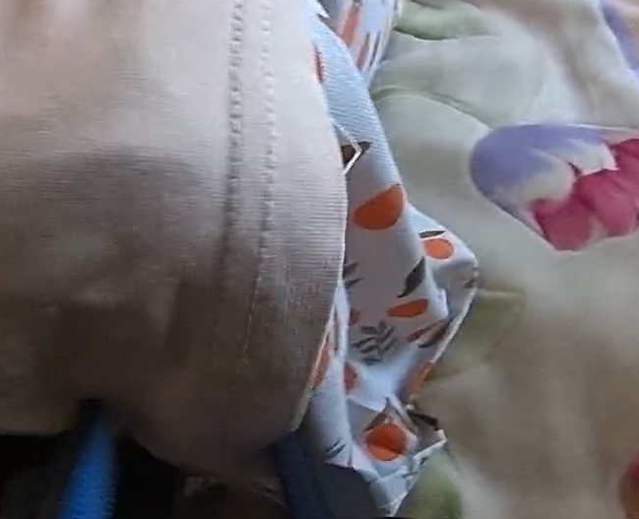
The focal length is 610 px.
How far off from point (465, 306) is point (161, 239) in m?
0.256

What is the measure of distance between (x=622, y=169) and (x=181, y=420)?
33.7cm

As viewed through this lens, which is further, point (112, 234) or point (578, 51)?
point (578, 51)

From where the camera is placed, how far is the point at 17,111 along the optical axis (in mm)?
74

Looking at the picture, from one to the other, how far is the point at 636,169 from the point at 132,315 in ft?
1.150

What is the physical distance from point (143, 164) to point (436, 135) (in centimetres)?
34.3

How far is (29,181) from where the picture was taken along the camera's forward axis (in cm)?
7.2

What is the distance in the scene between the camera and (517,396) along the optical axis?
28.6 centimetres

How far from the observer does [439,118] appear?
40.2 cm

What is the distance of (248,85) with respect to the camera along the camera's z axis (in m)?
0.082

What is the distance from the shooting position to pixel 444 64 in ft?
1.423

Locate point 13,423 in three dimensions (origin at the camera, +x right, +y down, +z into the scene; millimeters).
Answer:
(-55, 30, 99)

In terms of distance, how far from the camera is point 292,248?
0.266ft

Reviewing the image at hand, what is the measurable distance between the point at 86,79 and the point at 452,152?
1.088 feet

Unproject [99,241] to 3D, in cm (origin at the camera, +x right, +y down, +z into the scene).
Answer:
(-2.8, -0.2, 7.6)

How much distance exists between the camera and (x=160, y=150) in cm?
7.4

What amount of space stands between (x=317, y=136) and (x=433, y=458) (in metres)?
0.218

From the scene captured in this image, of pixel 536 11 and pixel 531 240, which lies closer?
pixel 531 240

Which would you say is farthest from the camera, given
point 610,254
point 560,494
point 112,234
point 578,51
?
point 578,51

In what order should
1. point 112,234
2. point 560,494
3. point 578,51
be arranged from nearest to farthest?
point 112,234 → point 560,494 → point 578,51

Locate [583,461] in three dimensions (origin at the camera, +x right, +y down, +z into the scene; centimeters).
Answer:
(12.8, 9.2, 26.1)

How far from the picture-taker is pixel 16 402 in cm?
9.5

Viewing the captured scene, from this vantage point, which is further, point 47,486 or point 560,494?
point 560,494
